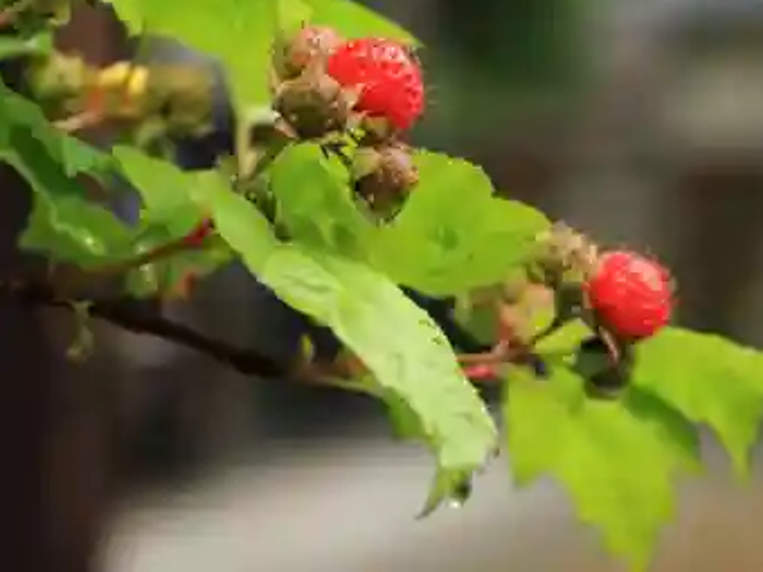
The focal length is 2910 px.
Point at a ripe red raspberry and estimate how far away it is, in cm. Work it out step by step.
Location: (381, 79)
Endpoints: (340, 46), (422, 111)
Apparent size = √((422 − 340)² + (111 − 46)²) = 105 px
Actual size ≈ 1.6 cm
Distance = focal length × actual size ÷ apparent size = 2910 × 1.6 ÷ 105 = 44.3 cm
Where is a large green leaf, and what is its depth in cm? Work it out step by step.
Location: (354, 320)
Endpoints: (133, 154), (494, 447)
Apparent size = √((494 − 133)² + (447 − 154)²) = 465 px
Actual size ≈ 6.9 cm
Distance = focal length × actual size ÷ apparent size = 2910 × 6.9 ÷ 465 = 43.2 cm
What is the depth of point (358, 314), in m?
0.432
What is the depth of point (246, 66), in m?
0.470
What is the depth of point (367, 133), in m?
0.455
